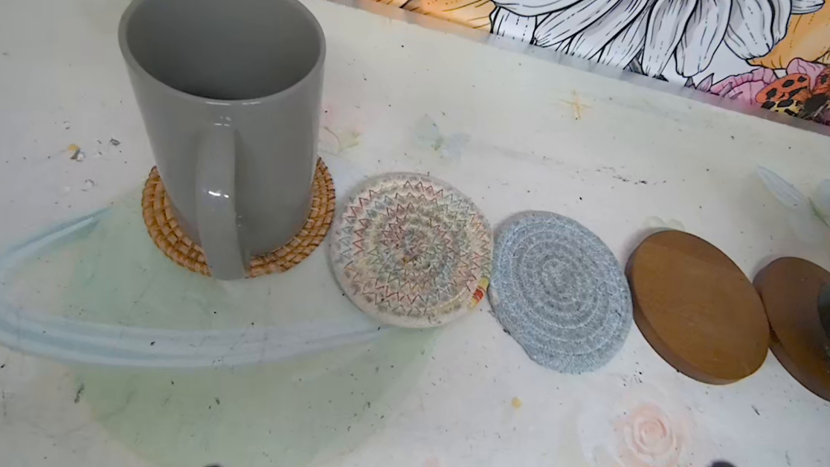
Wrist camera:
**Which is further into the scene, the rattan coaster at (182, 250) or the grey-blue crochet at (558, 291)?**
grey-blue crochet

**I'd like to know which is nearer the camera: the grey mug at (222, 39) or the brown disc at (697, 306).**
grey mug

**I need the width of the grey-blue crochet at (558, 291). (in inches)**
4.3

